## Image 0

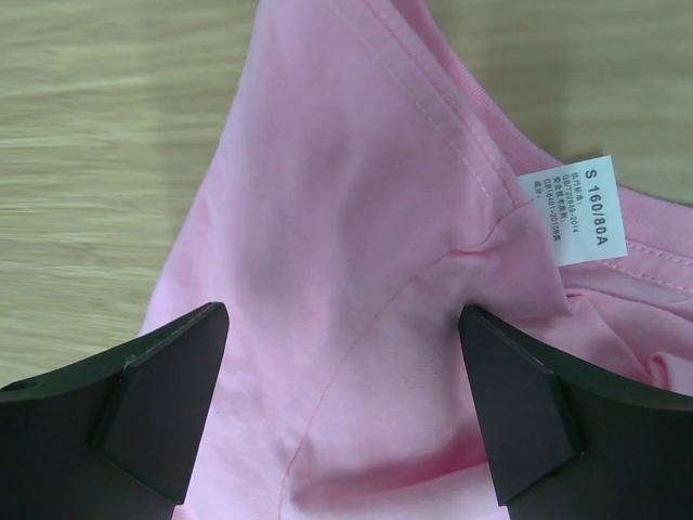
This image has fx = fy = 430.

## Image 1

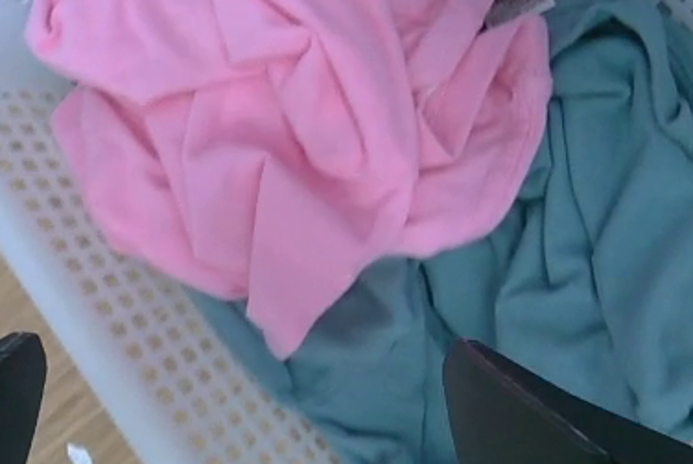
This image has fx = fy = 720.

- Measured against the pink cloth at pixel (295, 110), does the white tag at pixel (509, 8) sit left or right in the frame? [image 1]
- right
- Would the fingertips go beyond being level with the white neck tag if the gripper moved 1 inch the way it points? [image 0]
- yep
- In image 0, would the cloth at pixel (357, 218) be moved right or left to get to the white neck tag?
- right
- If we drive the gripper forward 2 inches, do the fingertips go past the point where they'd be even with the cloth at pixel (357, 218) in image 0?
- yep
